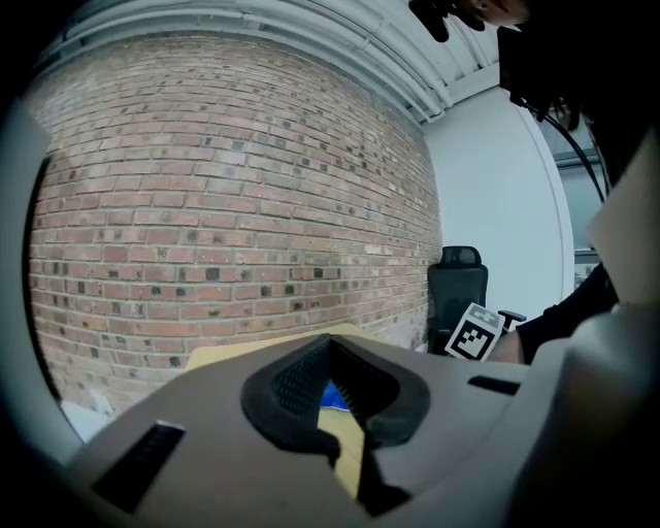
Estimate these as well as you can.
Q: Is the surface at (x=349, y=172) farther from the camera than the surface at (x=198, y=288), or is it the other way around?
A: surface at (x=349, y=172)
Q: Is the surface at (x=386, y=242) farther from the camera than the surface at (x=297, y=228), or is it the other way around?
A: surface at (x=386, y=242)
Q: Is the surface at (x=224, y=198) farther from the camera than the surface at (x=282, y=327), or is it the other way around?
A: surface at (x=282, y=327)
